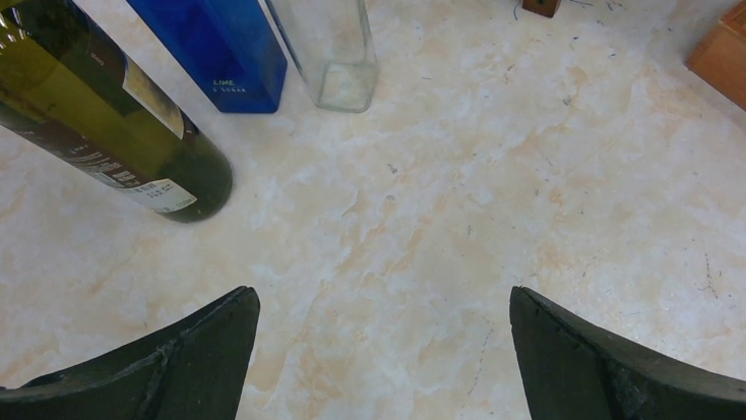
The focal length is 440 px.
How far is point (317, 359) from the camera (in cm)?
32.9
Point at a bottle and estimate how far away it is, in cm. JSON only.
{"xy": [38, 69], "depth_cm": 21.0}
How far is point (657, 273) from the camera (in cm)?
31.4
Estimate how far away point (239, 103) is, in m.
0.383
